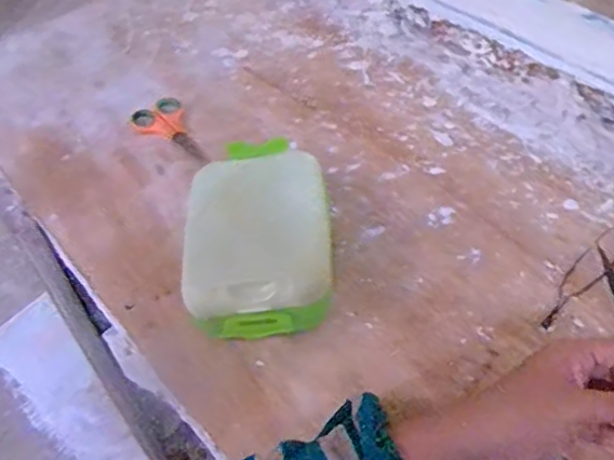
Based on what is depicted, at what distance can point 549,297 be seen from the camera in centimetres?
52.4

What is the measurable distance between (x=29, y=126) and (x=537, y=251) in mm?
545

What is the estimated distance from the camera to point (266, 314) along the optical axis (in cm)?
48.7

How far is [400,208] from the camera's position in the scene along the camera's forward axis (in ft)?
1.980

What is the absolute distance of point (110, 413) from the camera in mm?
1396

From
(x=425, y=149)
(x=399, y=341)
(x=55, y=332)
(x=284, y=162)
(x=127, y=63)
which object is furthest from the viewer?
(x=55, y=332)

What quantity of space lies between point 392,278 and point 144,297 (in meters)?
0.213

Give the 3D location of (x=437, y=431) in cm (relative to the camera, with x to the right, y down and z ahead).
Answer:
(8.2, 12.6, 41.2)

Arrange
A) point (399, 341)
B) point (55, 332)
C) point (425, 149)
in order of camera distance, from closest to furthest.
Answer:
point (399, 341) → point (425, 149) → point (55, 332)

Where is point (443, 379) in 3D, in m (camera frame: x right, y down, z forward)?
(0.101, 0.111, 0.486)

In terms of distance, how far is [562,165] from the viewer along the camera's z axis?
0.626 meters

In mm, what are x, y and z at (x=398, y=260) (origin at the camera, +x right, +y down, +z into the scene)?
(78, 26, 564)

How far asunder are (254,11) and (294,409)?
564 millimetres

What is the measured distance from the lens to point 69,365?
149.4cm

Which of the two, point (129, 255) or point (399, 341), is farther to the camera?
point (129, 255)

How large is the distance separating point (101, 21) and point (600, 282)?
0.670m

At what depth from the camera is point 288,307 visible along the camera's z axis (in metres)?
0.486

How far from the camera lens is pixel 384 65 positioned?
0.758 meters

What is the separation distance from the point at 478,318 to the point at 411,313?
5.2 cm

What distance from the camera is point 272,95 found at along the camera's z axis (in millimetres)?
728

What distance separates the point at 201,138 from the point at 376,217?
0.211 metres

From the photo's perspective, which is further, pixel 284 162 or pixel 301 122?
pixel 301 122

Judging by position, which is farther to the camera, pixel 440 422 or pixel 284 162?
pixel 284 162
